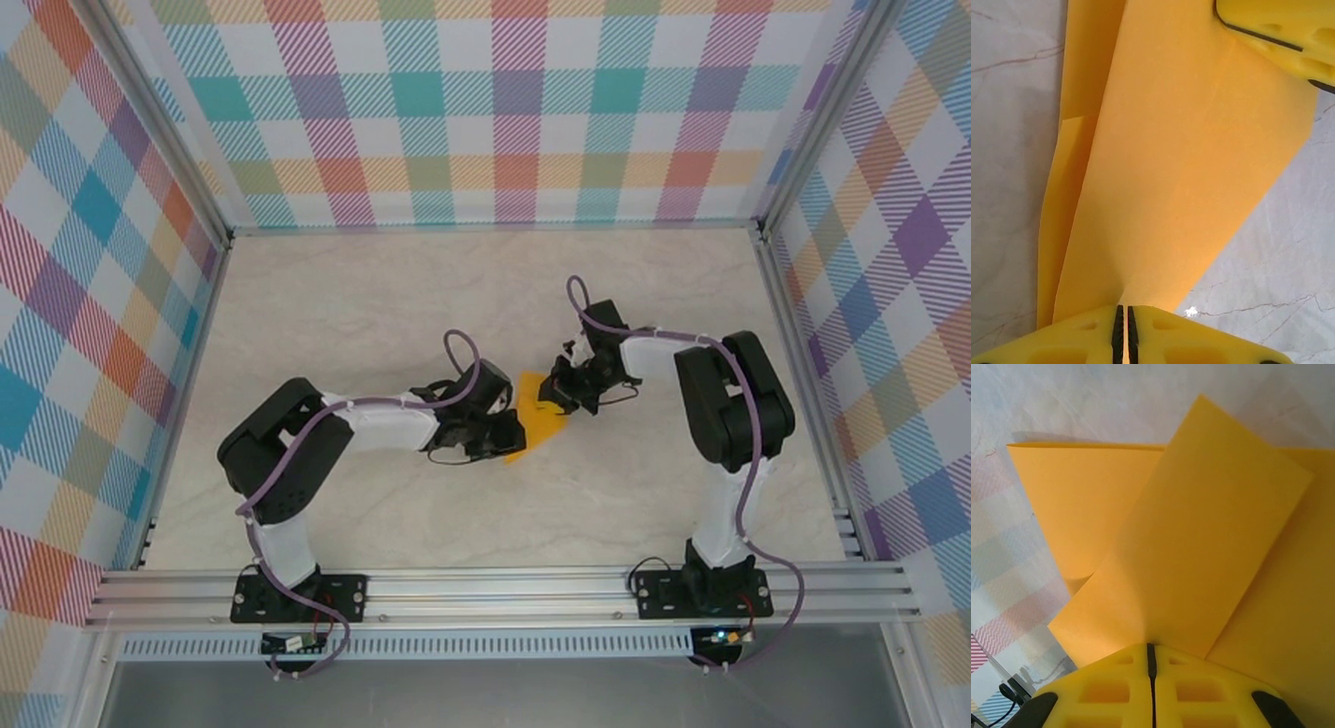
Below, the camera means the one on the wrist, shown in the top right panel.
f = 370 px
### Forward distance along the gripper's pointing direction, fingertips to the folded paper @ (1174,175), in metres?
The gripper's remaining advance to be level with the folded paper @ (1174,175) is 0.020 metres.

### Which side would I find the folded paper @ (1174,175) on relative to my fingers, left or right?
With respect to the fingers, the folded paper @ (1174,175) is located on the right.

